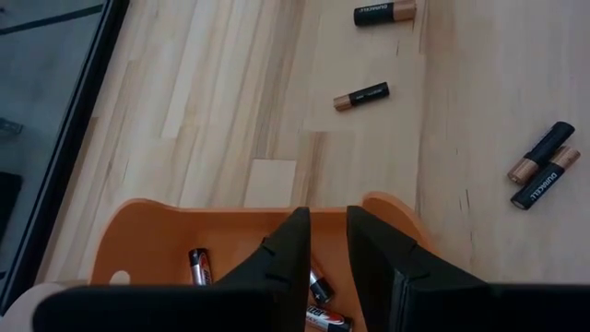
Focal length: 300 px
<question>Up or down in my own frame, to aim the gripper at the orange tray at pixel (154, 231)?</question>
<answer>down</answer>
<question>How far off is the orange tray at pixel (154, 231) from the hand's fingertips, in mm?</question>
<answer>approx. 158 mm</answer>
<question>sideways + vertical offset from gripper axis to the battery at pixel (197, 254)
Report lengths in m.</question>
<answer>0.091 m to the left; 0.092 m down</answer>
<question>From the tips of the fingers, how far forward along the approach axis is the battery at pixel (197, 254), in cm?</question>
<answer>approx. 10.6 cm</answer>
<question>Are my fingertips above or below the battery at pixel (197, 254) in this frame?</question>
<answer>above</answer>
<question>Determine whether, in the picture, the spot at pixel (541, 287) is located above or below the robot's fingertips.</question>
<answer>below</answer>
